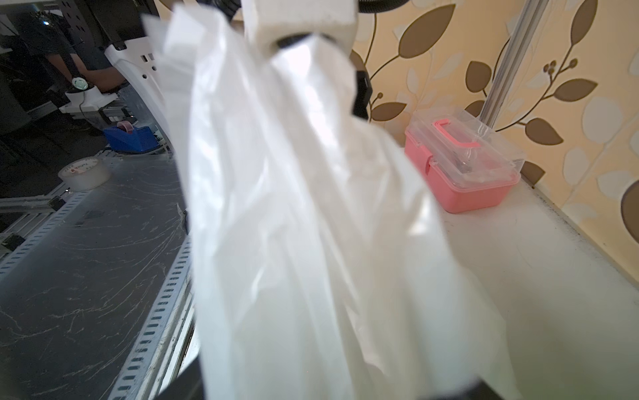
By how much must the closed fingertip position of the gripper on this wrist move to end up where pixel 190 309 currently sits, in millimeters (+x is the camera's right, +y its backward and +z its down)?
(-229, -285, 129)

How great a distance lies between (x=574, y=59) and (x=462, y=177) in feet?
1.09

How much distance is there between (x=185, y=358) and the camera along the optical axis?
0.07 metres

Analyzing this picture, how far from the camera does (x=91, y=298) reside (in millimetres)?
407

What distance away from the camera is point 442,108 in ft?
2.03

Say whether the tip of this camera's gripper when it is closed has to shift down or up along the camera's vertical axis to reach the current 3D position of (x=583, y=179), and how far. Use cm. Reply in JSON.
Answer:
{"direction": "up", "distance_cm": 8.2}

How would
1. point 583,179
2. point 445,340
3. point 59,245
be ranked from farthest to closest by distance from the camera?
point 59,245
point 583,179
point 445,340

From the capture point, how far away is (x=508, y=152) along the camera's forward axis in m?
0.49

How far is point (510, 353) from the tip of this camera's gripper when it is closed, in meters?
0.39

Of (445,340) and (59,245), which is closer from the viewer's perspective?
(445,340)

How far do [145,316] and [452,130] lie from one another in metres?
0.72

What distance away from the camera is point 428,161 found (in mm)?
541

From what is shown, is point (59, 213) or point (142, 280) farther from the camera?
point (59, 213)

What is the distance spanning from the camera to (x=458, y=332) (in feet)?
0.19

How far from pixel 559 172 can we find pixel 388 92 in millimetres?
444

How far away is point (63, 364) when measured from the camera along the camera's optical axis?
337 millimetres

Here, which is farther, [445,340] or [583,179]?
[583,179]

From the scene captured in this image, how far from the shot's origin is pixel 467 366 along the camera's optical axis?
0.06 m

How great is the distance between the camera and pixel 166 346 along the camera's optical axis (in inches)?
13.63

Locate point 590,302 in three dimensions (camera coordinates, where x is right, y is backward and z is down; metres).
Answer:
(0.438, -0.368, 0.164)

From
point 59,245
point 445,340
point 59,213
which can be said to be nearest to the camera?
point 445,340

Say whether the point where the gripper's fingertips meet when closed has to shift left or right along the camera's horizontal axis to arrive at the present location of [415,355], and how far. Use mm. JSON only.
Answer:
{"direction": "right", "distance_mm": 22}

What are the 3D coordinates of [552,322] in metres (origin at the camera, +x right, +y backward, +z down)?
(0.356, -0.350, 0.185)

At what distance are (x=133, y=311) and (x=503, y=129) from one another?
0.97 metres

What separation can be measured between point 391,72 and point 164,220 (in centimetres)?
69.3

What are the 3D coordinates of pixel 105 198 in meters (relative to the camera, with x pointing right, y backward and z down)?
(-0.587, -0.597, 0.007)

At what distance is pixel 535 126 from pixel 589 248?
28.6cm
